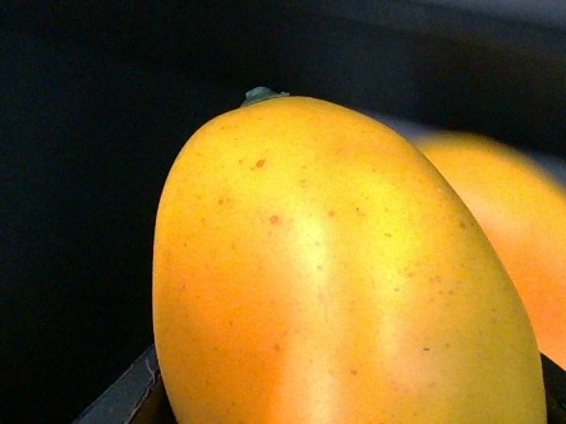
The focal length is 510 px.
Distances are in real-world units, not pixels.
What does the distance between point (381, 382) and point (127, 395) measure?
3.8 cm

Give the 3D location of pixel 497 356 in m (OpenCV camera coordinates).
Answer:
(0.029, 0.020, 0.067)

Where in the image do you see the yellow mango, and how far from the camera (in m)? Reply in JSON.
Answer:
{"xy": [341, 335], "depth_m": 0.063}

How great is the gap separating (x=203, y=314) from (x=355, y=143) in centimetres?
3.3

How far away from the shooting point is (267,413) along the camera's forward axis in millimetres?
65

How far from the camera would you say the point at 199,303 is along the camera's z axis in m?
0.071

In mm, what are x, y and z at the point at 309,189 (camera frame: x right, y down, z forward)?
(4, -3, 69)

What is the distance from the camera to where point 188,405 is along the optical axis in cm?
7.3

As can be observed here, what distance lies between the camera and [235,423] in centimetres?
6.7

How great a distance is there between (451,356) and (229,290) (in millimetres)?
30

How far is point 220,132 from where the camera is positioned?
79mm

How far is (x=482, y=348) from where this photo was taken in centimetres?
6.6

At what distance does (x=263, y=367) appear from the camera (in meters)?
0.065

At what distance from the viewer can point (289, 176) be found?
0.070m
